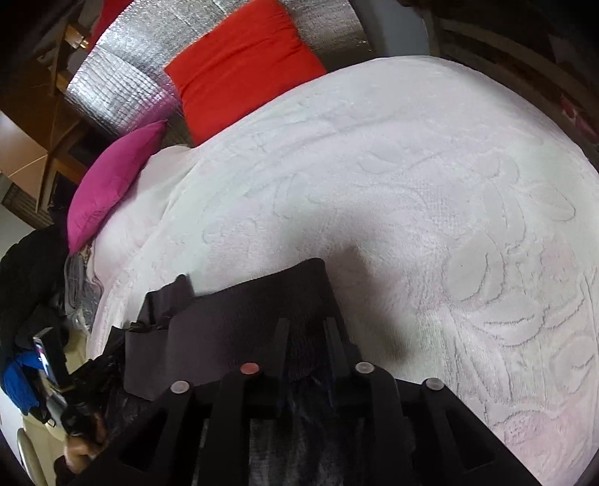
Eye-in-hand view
whats closer to the camera the spot at 349,308 or the spot at 249,403
Tell me briefly.
Closer: the spot at 249,403
Who is nearer to the camera, the spot at 207,111 or the spot at 257,224? Tell me briefly.
The spot at 257,224.
What distance separates the spot at 306,172 from the camera? Tell me briefly.
Estimated at 23.0 cm.
Looking at this photo, what's the depth of the spot at 126,246? Tell me briefly.
Roughly 45.3 cm from the viewpoint.
Camera-to-spot at 116,301 range? Tell me briefly.
38.3 cm, roughly.
How far off is the spot at 306,172 from the spot at 126,246? Tell me briefly.
Looks like 50.3 cm.
What is the distance between the spot at 116,301 and the spot at 207,111, measured point to point? Tell me briefly.
Close to 51.0 cm.
What's the distance between the spot at 257,224 and the spot at 349,308? Tell me briefly.
That's roughly 12.9 cm.
